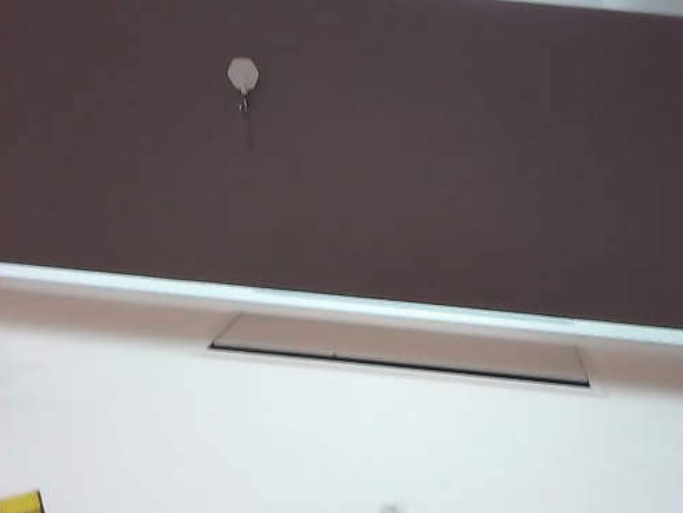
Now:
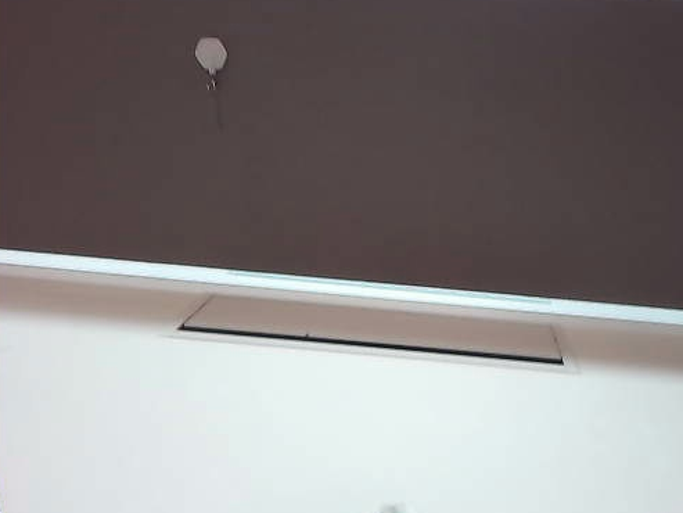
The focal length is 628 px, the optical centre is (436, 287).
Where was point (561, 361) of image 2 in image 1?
[587, 383]
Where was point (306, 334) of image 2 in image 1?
[333, 354]
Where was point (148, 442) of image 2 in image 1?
[184, 462]
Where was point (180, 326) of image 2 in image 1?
[210, 345]
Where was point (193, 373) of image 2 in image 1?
[224, 392]
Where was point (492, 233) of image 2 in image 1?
[515, 254]
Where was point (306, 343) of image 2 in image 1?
[333, 362]
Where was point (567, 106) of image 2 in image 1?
[591, 130]
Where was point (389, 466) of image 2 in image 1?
[419, 489]
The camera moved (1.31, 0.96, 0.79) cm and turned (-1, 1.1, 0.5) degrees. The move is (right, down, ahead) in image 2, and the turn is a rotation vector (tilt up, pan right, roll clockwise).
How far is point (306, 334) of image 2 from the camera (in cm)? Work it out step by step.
Same point in image 1: (333, 354)
Lens distortion: small
With the camera's turn undone = (333, 354) rotated by (1, -1.1, -0.5) degrees = (321, 344)
Shift in x = 321 − 306 = 15 px
Pixels from centre = 321 − 436 = -115 px
Depth = (focal length × move right − pixels from centre × move ahead) ÷ shift = (628 × 1.31 − (-115) × 0.79) ÷ 15 = (822.68 − (-90.85)) ÷ 15 = 913.53 ÷ 15 = 60.9 cm
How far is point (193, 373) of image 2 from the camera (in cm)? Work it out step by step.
Same point in image 1: (224, 392)
Lens distortion: small
With the camera's turn undone = (224, 392) rotated by (1, -1.1, -0.5) degrees = (212, 383)
Shift in x = 212 − 193 = 19 px
Pixels from centre = 212 − 436 = -224 px
Depth = (focal length × move right − pixels from centre × move ahead) ÷ shift = (628 × 1.31 − (-224) × 0.79) ÷ 19 = (822.68 − (-176.96)) ÷ 19 = 999.64 ÷ 19 = 52.6 cm
